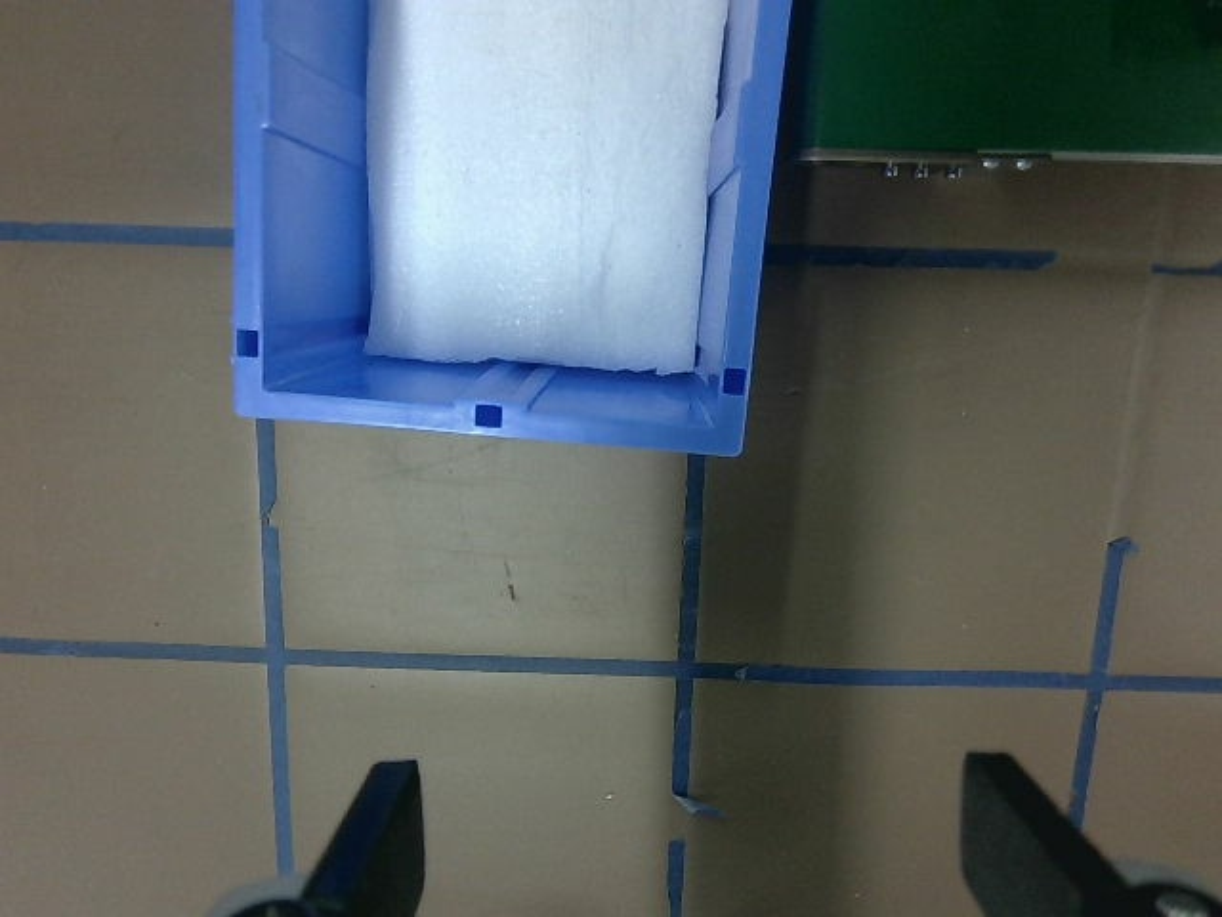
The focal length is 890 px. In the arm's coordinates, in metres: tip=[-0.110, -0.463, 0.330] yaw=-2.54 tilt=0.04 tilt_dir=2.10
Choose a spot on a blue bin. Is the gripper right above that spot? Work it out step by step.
Blue bin: pixel (302, 367)
Where the gripper would land: (644, 469)
Error right in the image ≈ -0.149 m
Error up in the image ≈ 0.065 m
Image right, in the arm's axes = (cos(yaw), sin(yaw)) = (cos(-2.54), sin(-2.54)) = (-0.824, -0.566)
Image up, in the arm's axes = (-sin(yaw), cos(yaw)) = (0.566, -0.824)
Move = error right × image right + error up × image up = -0.149 × (-0.824, -0.566) + 0.065 × (0.566, -0.824) = (0.160, 0.031) m
Target = tip + move = (-0.110, -0.463) + (0.160, 0.031) = (0.050, -0.432) m
Length of the move = √(0.160² + 0.031²) = 0.163 m
Lined up (within 0.02 m)? 0.163 ≥ 0.02, so no
